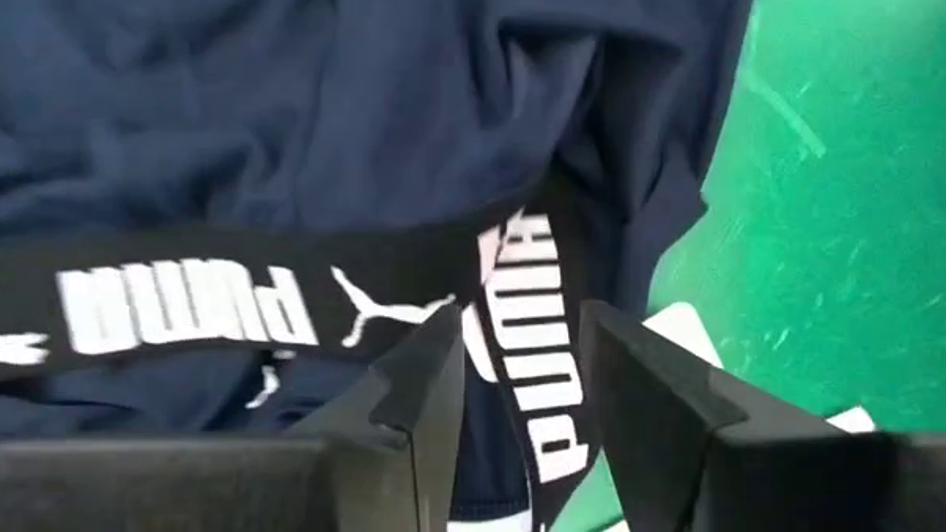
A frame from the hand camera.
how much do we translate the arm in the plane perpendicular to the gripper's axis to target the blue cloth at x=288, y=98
71 millimetres left, 43 millimetres up.

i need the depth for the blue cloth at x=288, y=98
Roughly 171 millimetres.

